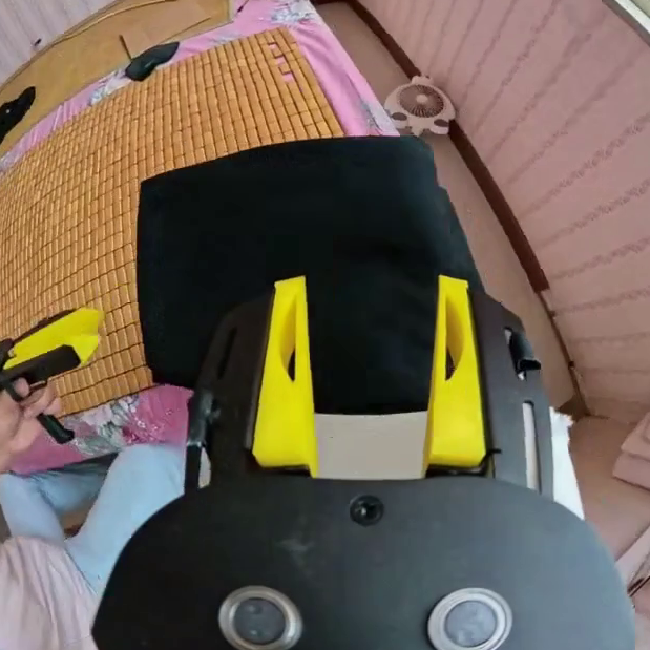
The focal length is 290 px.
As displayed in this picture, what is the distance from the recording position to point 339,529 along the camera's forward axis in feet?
0.15

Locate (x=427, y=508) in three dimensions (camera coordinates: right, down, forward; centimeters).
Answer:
(1.8, 3.5, 4.7)

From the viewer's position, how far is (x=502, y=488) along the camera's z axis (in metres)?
0.05

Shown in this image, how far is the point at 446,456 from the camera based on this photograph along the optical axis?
60 mm

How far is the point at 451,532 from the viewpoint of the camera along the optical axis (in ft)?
0.14

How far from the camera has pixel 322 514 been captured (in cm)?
5.0

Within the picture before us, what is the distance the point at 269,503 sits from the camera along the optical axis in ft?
0.17

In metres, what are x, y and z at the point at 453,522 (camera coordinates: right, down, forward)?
(0.022, 0.037, 0.045)

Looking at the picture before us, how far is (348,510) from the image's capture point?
49 millimetres

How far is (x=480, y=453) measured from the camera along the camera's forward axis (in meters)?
0.06

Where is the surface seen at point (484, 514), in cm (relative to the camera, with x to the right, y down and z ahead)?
(2.8, 3.7, 4.4)

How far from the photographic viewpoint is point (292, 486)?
5.4 cm
